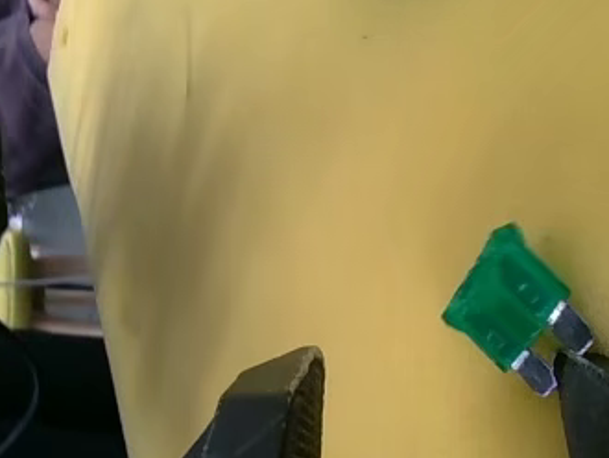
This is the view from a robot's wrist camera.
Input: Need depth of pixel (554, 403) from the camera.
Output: 9.6 cm
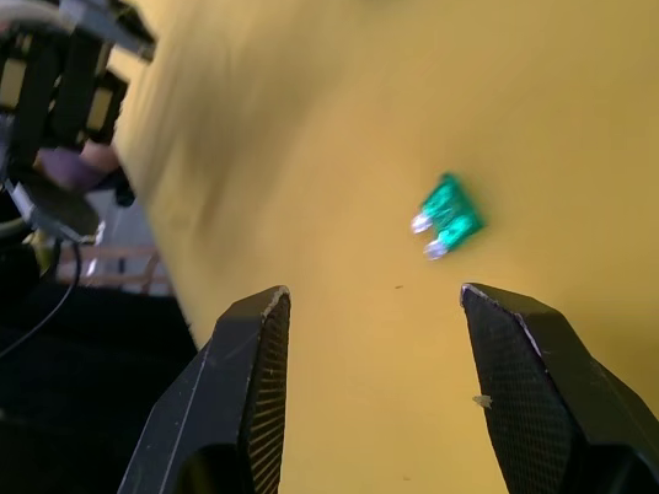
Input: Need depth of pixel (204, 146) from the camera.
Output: 28.3 cm
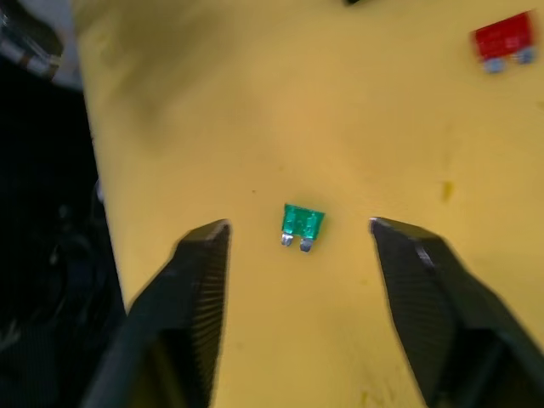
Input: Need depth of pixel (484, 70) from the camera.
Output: 13.1 cm
